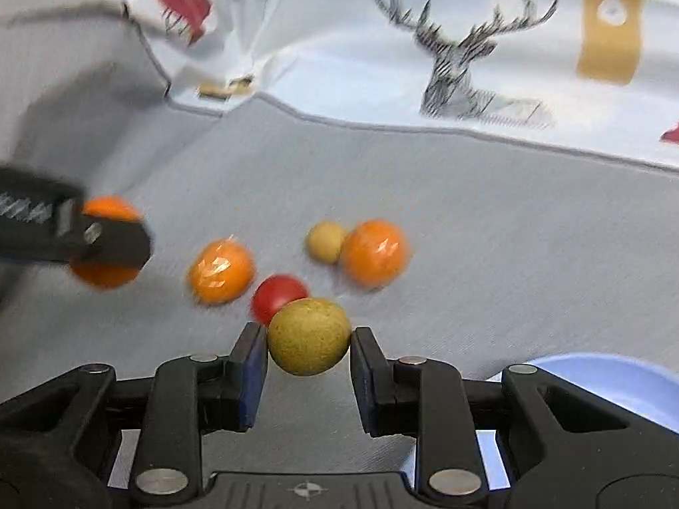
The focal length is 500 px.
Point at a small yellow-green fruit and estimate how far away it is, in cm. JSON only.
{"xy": [308, 337], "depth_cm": 13.7}
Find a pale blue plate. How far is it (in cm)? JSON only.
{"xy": [668, 394], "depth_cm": 19.9}
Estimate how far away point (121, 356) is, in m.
0.27
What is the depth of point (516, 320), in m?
0.27
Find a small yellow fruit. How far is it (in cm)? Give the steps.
Location: (327, 241)
Edge pixels: (318, 262), (330, 221)
Size in the image = √((330 - 318)² + (262 - 221)²) = 43 px
Actual size ≈ 2.6 cm
Distance = focal length · actual size / size in the image = 500 · 2.6 / 43 = 30.2 cm
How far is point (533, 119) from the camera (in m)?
0.41
